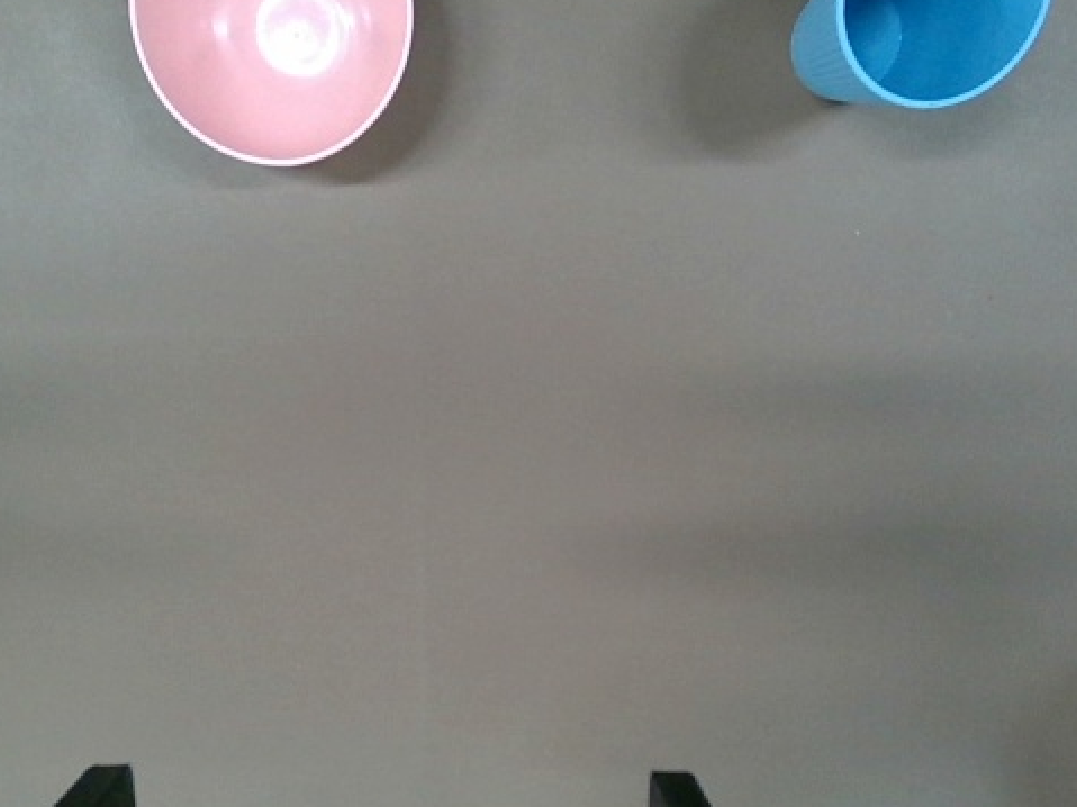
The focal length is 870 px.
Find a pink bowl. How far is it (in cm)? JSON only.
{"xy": [268, 32], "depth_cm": 45.2}
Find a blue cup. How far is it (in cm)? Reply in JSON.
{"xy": [925, 14], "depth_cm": 42.0}
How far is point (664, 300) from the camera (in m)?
0.49
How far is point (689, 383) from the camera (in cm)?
50.3
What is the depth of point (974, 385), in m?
0.49
